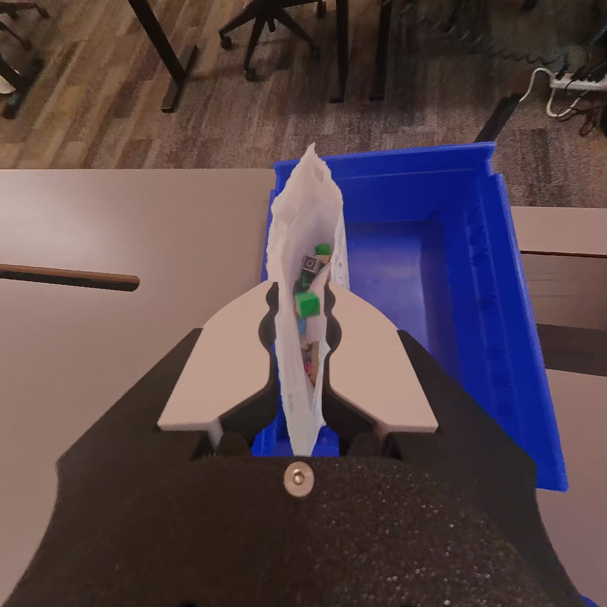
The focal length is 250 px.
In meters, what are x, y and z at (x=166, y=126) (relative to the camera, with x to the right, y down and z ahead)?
(-0.823, -1.060, 1.526)

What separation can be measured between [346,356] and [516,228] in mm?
355

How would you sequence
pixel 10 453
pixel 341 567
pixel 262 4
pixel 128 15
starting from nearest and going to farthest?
pixel 341 567
pixel 10 453
pixel 262 4
pixel 128 15

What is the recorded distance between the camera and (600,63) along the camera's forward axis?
1.111 meters

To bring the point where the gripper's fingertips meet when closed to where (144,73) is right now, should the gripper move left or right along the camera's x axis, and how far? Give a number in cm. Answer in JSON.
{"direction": "left", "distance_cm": 106.5}

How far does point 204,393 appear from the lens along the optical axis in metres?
0.069

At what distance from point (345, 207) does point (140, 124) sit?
190.4 cm

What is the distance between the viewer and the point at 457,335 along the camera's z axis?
28.1 centimetres

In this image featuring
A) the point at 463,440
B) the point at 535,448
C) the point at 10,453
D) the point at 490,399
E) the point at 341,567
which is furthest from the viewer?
the point at 10,453

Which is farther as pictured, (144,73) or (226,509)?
(144,73)

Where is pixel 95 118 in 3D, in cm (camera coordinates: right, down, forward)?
(-135.5, -120.3, 165.5)

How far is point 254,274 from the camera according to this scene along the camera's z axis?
28.8cm

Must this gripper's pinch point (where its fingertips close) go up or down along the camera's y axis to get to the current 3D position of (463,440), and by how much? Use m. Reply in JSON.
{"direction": "down", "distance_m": 0.042}

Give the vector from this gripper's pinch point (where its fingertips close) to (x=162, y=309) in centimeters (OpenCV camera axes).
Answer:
(-15.8, 1.7, 14.6)

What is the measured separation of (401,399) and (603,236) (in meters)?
0.403

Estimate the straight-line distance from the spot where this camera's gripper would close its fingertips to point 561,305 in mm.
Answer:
317

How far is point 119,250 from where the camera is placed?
321 mm

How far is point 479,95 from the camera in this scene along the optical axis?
123.7cm

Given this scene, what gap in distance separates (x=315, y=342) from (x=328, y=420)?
0.093 m

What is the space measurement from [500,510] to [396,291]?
0.279 meters

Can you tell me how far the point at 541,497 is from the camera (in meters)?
0.237

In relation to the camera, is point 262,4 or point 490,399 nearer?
point 490,399

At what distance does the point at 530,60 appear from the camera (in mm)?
1219

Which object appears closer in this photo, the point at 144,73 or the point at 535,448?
the point at 535,448

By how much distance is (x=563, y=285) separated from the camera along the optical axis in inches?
11.26

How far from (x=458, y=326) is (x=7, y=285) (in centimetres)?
56.4

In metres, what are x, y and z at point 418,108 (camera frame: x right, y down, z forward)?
(0.573, -0.973, 1.273)
